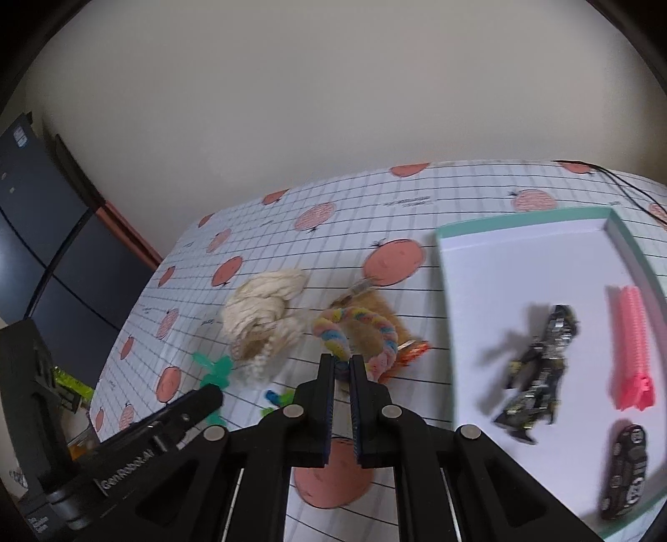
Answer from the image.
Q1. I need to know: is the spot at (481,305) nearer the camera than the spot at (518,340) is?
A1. no

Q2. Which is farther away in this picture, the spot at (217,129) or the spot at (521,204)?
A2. the spot at (217,129)

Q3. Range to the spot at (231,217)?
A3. 22.7 inches

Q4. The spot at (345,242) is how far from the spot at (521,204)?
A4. 9.3 inches

